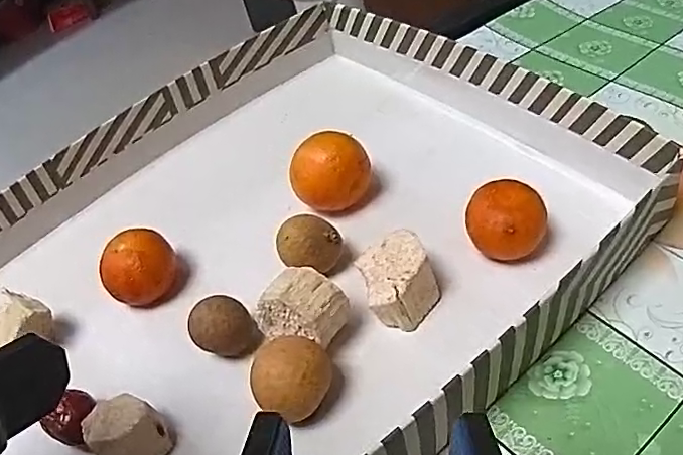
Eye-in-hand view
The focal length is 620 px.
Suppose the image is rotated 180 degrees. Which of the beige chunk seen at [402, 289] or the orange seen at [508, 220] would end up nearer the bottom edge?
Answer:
The orange.
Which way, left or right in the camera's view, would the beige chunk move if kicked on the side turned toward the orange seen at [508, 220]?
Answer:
Left.
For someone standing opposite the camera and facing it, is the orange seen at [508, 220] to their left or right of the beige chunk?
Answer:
Left.
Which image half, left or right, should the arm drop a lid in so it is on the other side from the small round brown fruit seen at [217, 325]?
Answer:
Right.
